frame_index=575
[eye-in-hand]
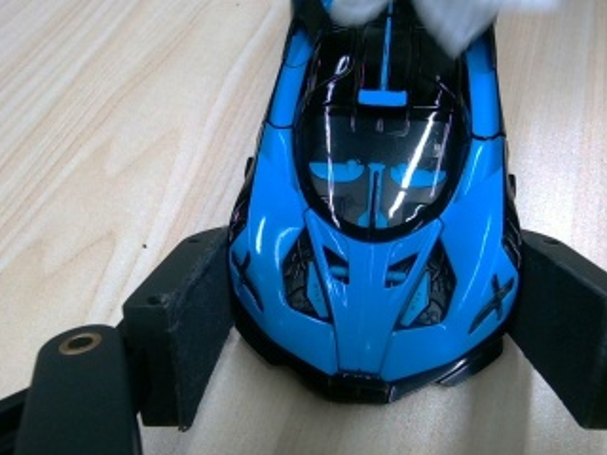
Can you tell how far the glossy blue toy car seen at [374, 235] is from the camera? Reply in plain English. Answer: Around 8.3 centimeters.
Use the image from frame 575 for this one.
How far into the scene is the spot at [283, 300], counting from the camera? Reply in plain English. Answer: The camera is 8.3 centimeters from the spot at [283, 300].
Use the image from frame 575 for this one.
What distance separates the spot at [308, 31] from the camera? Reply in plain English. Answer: Somewhere near 10.6 centimeters.
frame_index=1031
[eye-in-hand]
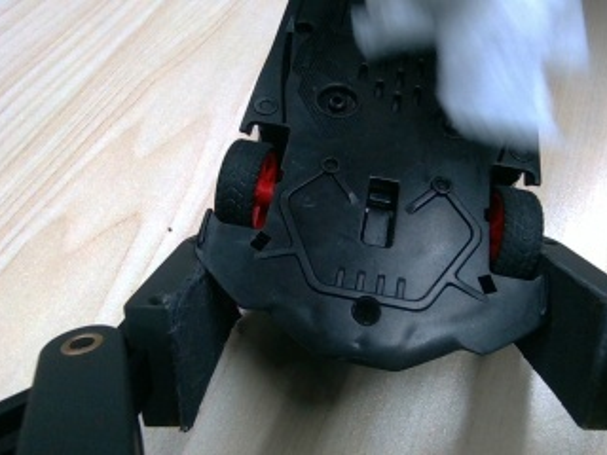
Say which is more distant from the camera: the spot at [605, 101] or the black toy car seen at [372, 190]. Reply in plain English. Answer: The spot at [605, 101] is the more distant one.
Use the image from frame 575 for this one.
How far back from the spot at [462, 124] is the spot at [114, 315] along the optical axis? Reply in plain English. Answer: The spot at [114, 315] is 3.1 centimeters farther back.
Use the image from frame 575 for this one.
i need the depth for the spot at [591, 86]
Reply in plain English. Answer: The camera is 13.2 centimeters from the spot at [591, 86].
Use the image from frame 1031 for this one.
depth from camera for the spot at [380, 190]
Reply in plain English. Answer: Looks like 7.9 centimeters.
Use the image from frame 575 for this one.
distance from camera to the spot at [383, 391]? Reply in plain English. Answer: It's 8.9 centimeters away.
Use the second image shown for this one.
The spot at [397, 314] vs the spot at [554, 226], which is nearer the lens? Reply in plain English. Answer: the spot at [397, 314]
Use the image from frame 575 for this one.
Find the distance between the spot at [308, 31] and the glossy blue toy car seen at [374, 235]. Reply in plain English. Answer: Somewhere around 5.8 centimeters.
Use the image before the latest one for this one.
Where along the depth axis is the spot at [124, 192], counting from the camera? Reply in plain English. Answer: It's about 13.9 centimeters away.
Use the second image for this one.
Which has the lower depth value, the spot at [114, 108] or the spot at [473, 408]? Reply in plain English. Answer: The spot at [473, 408].
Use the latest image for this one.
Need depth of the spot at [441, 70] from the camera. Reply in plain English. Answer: Looks like 7.6 centimeters.
